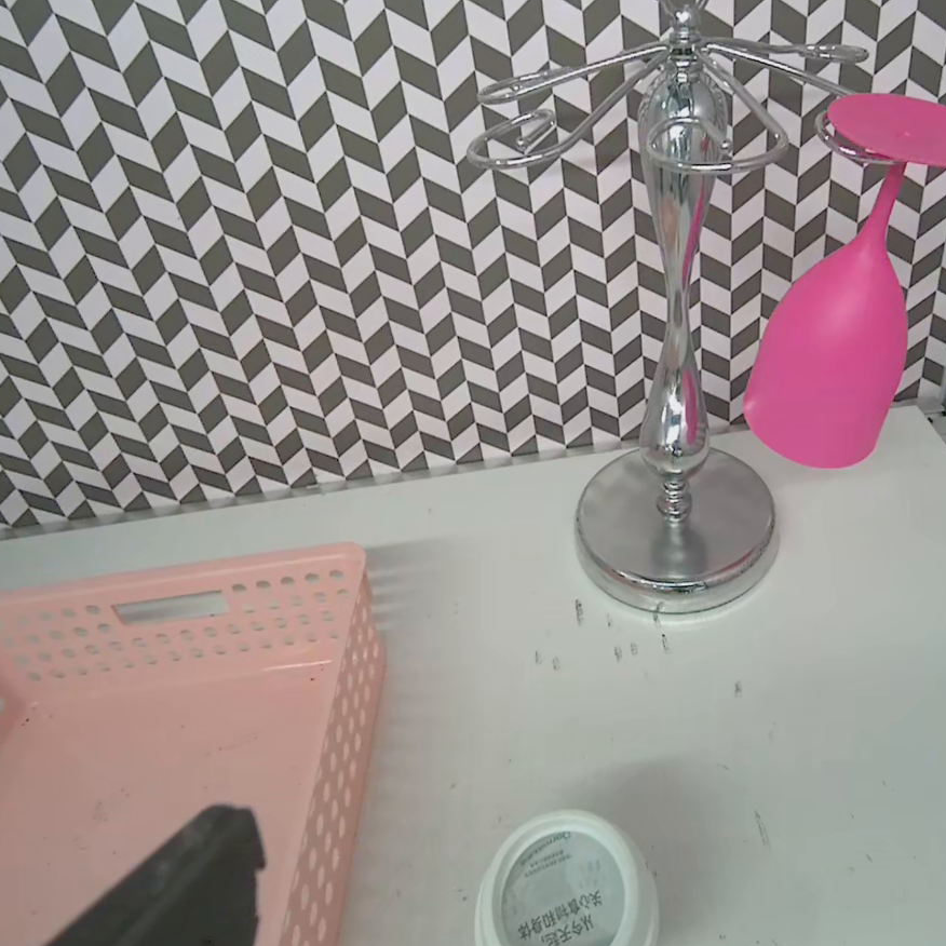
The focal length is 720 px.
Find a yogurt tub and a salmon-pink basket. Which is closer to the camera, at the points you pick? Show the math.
Yogurt tub: pixel (563, 903), depth: about 30.0 cm
Salmon-pink basket: pixel (89, 710), depth: about 45.7 cm
Depths: 30.0 < 45.7
Closer to the camera: yogurt tub
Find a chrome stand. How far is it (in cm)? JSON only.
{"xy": [678, 511], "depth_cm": 51.8}
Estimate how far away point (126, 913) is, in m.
0.070
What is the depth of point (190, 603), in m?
0.464
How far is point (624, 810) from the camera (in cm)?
38.4
